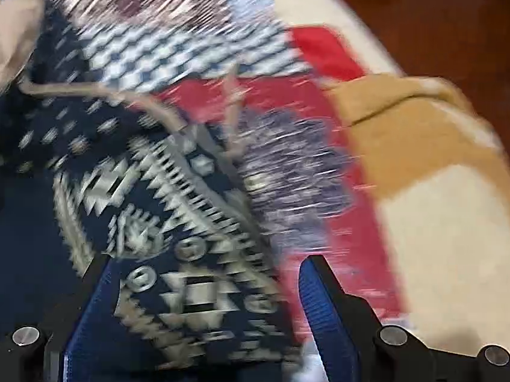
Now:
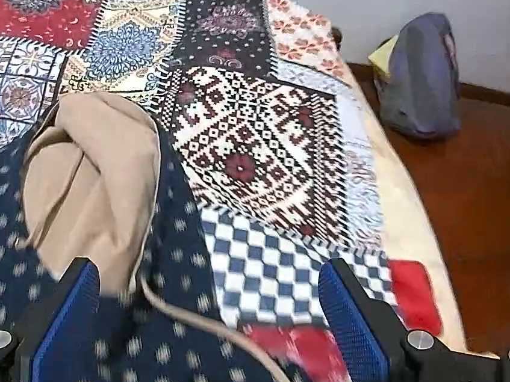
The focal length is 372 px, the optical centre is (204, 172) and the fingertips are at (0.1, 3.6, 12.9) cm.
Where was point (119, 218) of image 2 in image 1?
[5, 51]
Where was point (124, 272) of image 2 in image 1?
[8, 80]
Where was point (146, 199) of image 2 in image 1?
[28, 34]
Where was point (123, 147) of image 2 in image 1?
[10, 11]
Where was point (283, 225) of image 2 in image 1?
[169, 28]
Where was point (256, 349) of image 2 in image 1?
[125, 100]
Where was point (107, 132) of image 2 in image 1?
[0, 11]
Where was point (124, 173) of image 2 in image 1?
[9, 25]
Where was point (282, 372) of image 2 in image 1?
[160, 111]
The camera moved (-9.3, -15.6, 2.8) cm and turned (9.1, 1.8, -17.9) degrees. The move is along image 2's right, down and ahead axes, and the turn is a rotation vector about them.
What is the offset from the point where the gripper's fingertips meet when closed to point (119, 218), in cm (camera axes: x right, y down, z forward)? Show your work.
In image 1: (5, 51)
Lens distortion: too large to triangulate
Depth by eye ≈ 28.1 cm
Right of the camera ≈ -6.6 cm
Down from the camera ≈ 3.6 cm
Offset = (right, down, depth) - fingertips = (-6.6, 3.6, 28.1) - (0.1, 3.6, 12.9) = (-6.7, 0.0, 15.2) cm
Would the fingertips close on that exact spot? no
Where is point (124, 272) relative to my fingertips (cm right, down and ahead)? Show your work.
In image 1: (8, 80)
Lens distortion: too large to triangulate
Depth by eye ≈ 25.5 cm
Right of the camera ≈ -5.7 cm
Down from the camera ≈ 7.2 cm
Offset = (right, down, depth) - fingertips = (-5.7, 7.2, 25.5) - (0.1, 3.6, 12.9) = (-5.8, 3.6, 12.6) cm
Would the fingertips close on that exact spot? no
